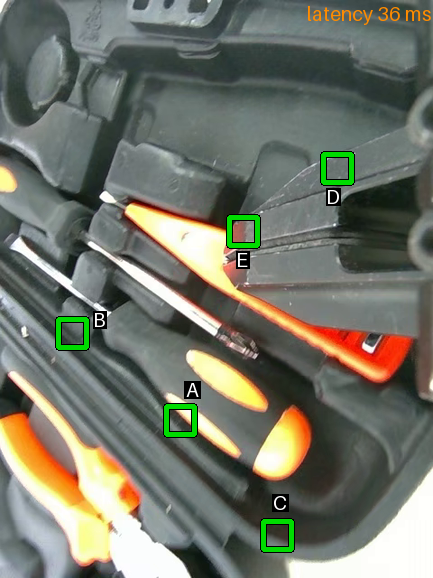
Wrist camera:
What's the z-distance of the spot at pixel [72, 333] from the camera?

roughly 5.8 inches

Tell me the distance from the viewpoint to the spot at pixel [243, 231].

roughly 3.2 inches

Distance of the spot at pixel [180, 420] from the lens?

roughly 4.8 inches

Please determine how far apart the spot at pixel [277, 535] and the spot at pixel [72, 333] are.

roughly 4.1 inches

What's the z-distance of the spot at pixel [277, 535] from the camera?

roughly 3.7 inches

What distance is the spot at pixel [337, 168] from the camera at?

roughly 2.4 inches

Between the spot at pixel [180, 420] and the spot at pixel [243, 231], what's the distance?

roughly 2.8 inches

